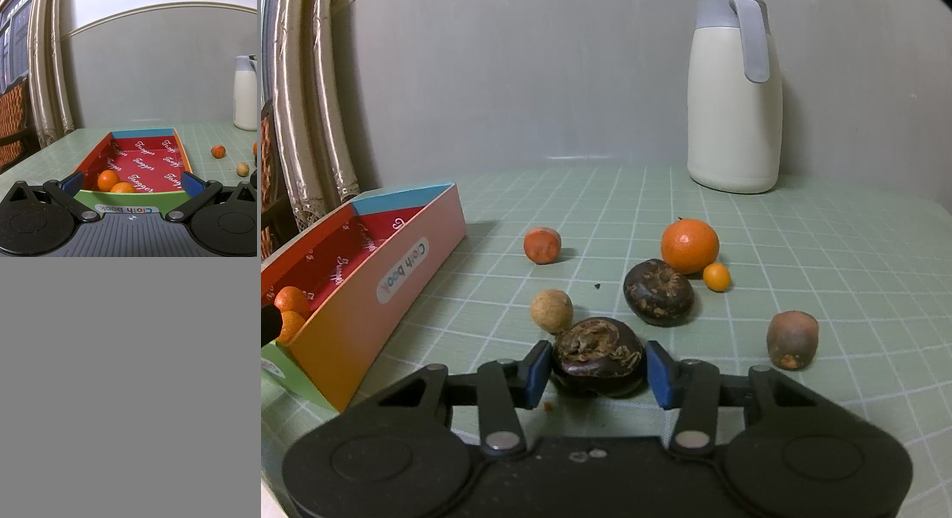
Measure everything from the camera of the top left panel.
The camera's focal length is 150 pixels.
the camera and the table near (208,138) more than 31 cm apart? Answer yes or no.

Yes

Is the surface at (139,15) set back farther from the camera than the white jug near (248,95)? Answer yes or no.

Yes

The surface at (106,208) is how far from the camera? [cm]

Around 16.2 cm

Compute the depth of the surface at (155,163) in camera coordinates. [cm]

Around 31.1 cm

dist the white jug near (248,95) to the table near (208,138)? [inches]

Around 8.7 in

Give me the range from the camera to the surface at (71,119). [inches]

Around 29.6 in

